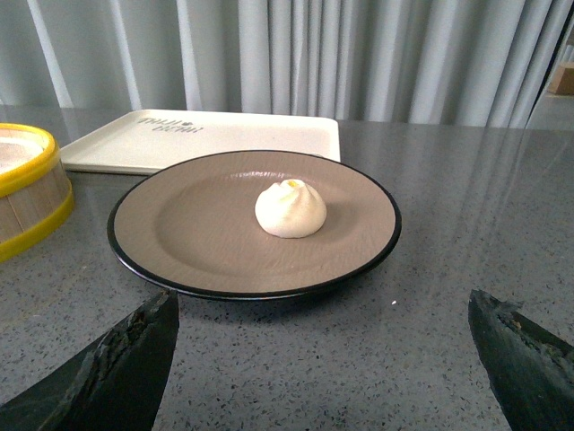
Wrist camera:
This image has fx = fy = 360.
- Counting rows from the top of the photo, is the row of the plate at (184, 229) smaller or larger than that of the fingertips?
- Smaller
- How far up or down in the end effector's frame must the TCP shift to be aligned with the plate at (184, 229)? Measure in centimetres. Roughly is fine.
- Down by 8 centimetres
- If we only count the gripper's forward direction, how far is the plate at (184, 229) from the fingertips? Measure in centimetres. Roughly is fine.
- 17 centimetres
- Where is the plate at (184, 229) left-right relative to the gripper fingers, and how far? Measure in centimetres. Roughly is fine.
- Left by 9 centimetres
